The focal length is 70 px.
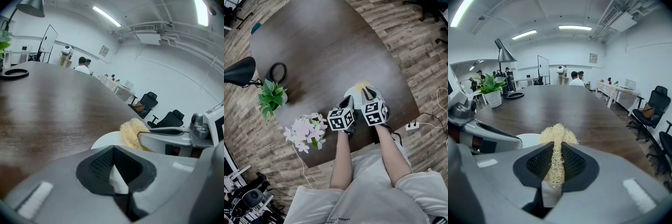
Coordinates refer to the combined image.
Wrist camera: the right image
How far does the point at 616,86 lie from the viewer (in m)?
1.304

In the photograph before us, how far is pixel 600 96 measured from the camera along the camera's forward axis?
5.487 feet

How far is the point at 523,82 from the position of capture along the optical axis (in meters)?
4.002

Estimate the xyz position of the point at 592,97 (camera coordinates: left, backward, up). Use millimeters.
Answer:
(-219, -421, 99)

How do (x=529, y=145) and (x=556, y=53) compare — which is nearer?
(x=529, y=145)

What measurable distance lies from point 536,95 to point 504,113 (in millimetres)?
255

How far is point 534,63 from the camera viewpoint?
324.3cm

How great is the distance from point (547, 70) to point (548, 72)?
168mm

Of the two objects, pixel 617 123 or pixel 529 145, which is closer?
pixel 529 145

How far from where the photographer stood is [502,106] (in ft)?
1.044

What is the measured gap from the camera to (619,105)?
6.390 feet

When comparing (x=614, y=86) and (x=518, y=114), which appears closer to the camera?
(x=518, y=114)

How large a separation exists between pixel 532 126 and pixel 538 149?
0.420 feet

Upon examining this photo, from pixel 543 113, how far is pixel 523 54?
4921 mm

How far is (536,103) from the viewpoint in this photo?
33.3 cm

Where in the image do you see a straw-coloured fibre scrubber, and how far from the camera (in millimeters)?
(556, 144), 103 millimeters

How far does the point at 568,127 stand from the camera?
193 mm

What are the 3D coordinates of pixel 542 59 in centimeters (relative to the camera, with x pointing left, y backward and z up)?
(77.2, -238.6, 233.5)
